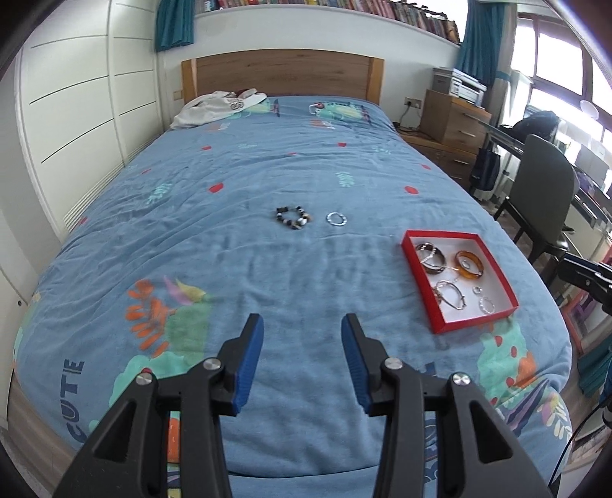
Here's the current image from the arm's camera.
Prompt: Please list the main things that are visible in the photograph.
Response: The photograph shows a bed with a blue patterned cover, a red-rimmed box holding ring-shaped items, two loose bracelets, a white cloth item, a chair, a wooden drawer unit, a white wardrobe, teal curtains, a shelf of books and black and blue gripper fingers.

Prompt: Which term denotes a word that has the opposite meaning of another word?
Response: Antonym

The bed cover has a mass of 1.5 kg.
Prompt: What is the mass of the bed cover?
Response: 1.5 kg

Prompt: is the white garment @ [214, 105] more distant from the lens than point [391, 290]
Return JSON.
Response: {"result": true}

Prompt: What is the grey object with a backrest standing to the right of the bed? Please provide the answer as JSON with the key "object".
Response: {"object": "chair"}

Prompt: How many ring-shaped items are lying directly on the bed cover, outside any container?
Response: Two

